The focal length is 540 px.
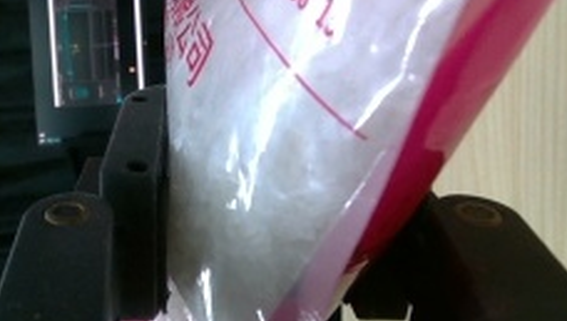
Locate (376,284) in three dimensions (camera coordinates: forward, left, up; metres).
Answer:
(0.090, -0.014, -0.020)

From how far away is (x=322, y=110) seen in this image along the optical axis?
2.70 inches

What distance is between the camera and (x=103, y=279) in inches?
2.38

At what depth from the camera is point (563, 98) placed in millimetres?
259

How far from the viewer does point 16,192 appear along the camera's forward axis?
10.145ft

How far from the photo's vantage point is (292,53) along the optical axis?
0.072 metres

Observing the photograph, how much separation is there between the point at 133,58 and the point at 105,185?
2.134 metres

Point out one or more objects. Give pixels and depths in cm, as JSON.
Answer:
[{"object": "bag", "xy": [327, 80], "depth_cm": 6.8}]

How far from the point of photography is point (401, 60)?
0.206 feet

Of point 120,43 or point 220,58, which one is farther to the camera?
point 120,43

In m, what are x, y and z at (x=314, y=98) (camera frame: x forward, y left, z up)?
(0.069, -0.004, 0.008)

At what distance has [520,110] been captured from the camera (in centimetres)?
28.8

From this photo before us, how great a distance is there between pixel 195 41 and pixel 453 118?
1.70 inches

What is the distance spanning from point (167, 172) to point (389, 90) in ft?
0.137

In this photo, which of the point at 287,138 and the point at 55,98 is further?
the point at 55,98

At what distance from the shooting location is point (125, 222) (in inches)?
3.18
